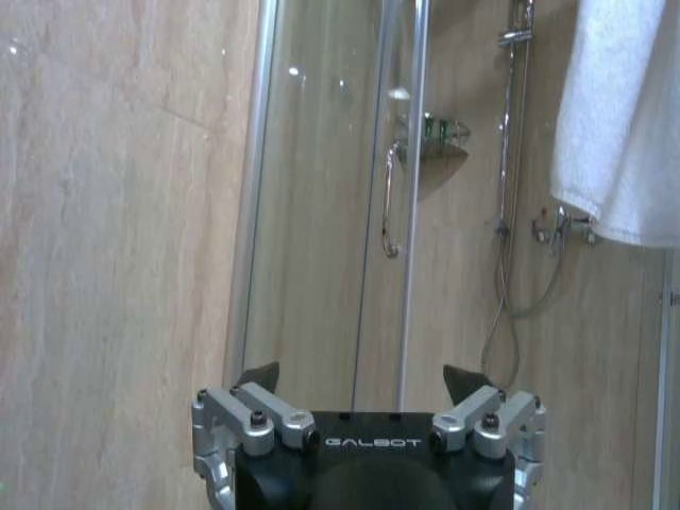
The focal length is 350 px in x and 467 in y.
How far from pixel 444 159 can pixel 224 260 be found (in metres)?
0.985

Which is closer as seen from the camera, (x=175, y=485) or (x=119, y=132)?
(x=119, y=132)

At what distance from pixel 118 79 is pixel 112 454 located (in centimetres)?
54.9

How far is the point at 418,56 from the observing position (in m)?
0.633

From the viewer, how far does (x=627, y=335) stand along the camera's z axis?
1012 millimetres

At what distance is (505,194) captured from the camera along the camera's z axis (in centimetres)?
126.8

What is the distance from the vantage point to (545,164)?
1204 mm

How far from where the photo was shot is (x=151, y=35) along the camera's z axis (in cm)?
69.9

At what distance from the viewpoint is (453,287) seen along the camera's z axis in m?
1.364

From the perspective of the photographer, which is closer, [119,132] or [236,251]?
[119,132]

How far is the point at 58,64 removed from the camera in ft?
1.953

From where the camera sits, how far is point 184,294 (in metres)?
0.769

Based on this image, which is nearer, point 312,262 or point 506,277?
point 312,262

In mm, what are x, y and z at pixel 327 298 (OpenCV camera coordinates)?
(-35, 58, 687)

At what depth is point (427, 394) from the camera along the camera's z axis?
137.3 cm

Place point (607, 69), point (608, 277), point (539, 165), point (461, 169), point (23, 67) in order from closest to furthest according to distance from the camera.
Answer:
point (607, 69) → point (23, 67) → point (608, 277) → point (539, 165) → point (461, 169)

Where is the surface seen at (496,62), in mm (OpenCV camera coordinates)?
(582, -569, 1332)

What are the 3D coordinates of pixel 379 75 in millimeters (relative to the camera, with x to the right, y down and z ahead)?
(64, -257, 648)

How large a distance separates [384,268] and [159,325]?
48.6 centimetres

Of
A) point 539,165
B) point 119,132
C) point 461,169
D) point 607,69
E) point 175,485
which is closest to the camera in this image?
point 607,69

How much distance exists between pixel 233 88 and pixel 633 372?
1.241 metres

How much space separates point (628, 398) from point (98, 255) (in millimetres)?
1362

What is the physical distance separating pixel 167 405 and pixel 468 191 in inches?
45.51
